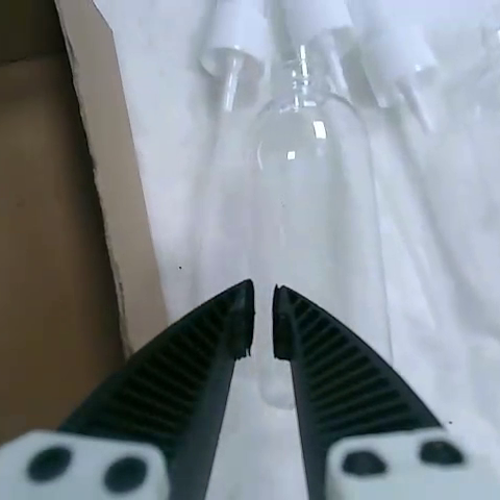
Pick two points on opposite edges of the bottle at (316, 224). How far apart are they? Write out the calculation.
Physical size ≈ 4.8 cm
Edges: (251, 230), (376, 220)
Apparent size = √((376 - 251)² + (230 - 220)²) = 125 px
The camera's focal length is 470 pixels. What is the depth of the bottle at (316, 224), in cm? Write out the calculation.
Distance = focal length × physical size / apparent size = 470 × 4.8 / 125 = 18.0 cm
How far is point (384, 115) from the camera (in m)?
0.18
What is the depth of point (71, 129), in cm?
18.8
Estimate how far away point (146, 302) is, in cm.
15.0
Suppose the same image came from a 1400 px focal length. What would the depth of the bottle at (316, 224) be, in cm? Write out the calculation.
Distance = focal length × physical size / apparent size = 1400 × 4.8 / 125 = 53.8 cm
